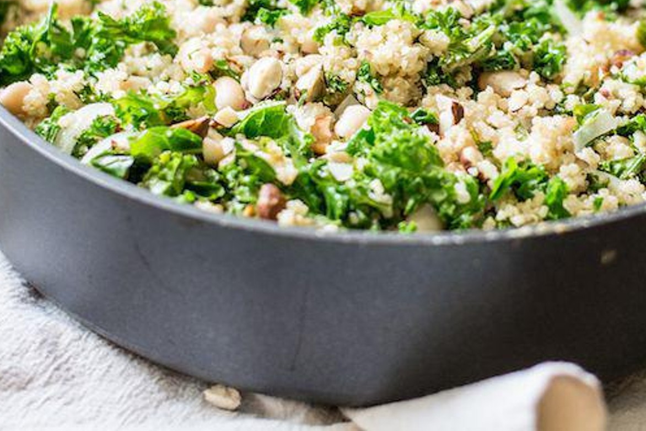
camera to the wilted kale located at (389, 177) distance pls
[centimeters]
52.1 centimeters
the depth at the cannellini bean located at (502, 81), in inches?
22.7 inches
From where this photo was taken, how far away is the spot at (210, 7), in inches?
23.6 inches
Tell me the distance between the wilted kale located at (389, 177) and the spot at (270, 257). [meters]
0.049 meters
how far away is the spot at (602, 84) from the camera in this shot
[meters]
0.575 meters
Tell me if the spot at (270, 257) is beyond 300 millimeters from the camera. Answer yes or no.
Yes
